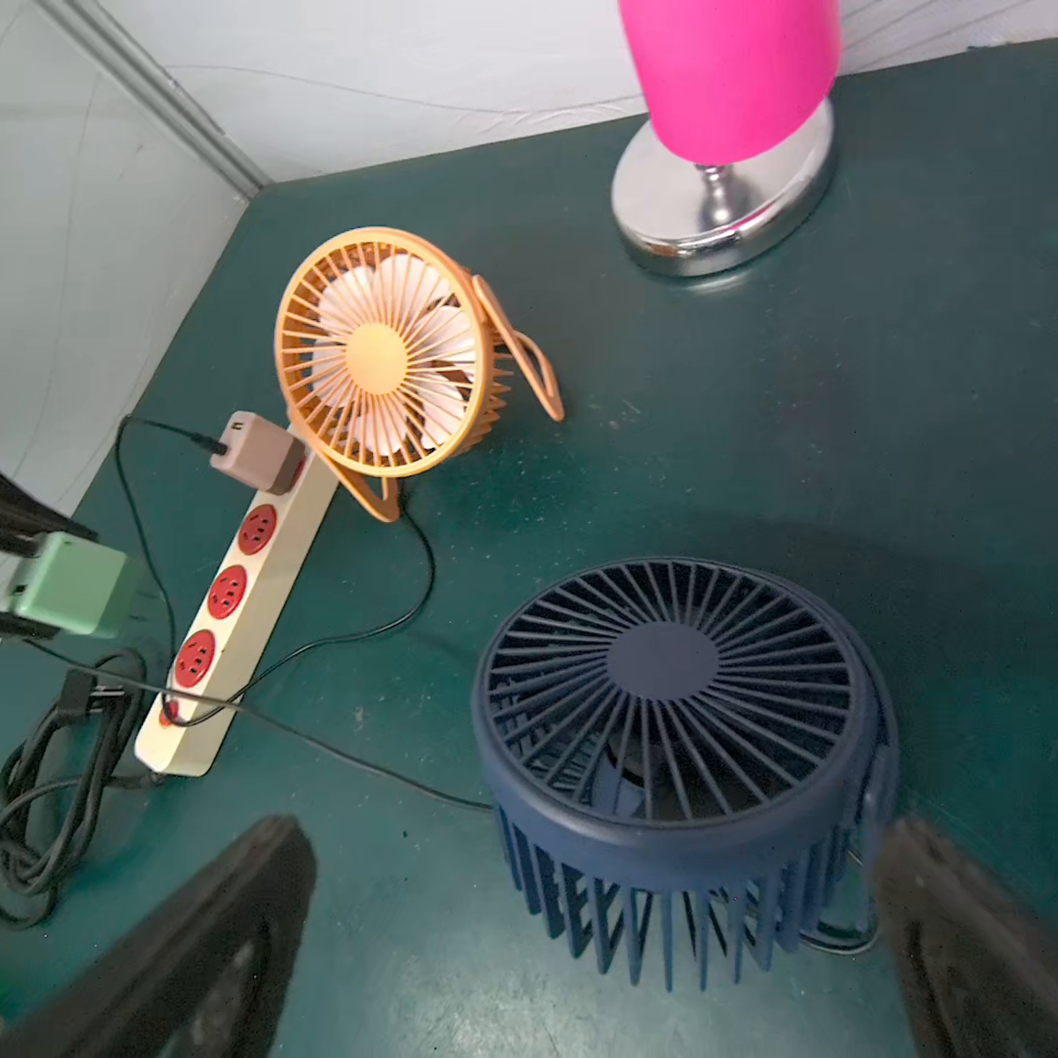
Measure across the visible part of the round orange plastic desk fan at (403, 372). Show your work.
Actual size ~ 13.7 cm
Edge pixels: (309, 256), (466, 450)
Size in pixels = sqrt((466 - 309)**2 + (450 - 256)**2) = 250 px
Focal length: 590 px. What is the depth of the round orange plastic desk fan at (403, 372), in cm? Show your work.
Distance from the camera = focal length * actual size / size in pixels = 590 * 13.7 / 250 = 32.3 cm
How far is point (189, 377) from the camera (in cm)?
65.1
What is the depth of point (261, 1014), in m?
0.085
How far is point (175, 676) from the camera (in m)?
0.409
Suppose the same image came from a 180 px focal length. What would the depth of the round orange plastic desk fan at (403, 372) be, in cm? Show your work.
Distance from the camera = focal length * actual size / size in pixels = 180 * 13.7 / 250 = 9.9 cm
